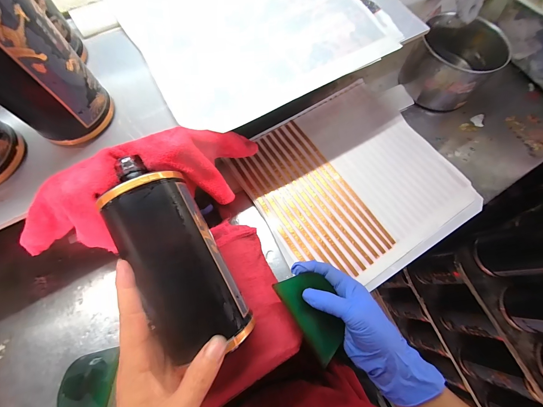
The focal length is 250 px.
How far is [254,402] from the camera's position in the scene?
33.9 centimetres

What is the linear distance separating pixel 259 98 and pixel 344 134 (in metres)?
0.193

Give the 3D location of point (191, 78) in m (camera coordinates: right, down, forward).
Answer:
(-0.095, -0.149, 0.304)

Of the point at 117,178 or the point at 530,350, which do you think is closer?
the point at 117,178

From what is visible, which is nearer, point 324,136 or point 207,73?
point 207,73

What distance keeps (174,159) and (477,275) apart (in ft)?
1.787

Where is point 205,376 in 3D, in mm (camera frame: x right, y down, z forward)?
(-46, 121, 175)

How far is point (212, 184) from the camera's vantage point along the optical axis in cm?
29.0

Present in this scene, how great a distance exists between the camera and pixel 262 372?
0.259m

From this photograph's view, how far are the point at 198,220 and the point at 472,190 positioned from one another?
41.8 centimetres

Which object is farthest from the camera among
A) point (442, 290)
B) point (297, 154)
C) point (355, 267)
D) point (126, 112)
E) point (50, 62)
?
point (442, 290)

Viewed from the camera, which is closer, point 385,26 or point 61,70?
point 61,70

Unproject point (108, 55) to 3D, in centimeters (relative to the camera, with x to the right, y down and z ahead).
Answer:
(-20.3, -18.4, 32.0)

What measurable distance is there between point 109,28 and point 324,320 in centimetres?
44.5

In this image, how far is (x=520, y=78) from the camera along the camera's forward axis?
20.24 inches

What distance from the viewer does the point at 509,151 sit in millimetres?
434

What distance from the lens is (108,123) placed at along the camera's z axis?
28.7 centimetres

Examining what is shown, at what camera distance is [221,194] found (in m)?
0.303

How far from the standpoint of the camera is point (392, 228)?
14.50 inches

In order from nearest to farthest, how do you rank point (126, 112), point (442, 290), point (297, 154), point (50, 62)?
point (50, 62), point (126, 112), point (297, 154), point (442, 290)

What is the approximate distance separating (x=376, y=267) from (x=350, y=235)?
54mm

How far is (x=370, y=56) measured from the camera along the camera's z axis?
0.325 metres

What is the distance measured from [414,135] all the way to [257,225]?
0.314 m
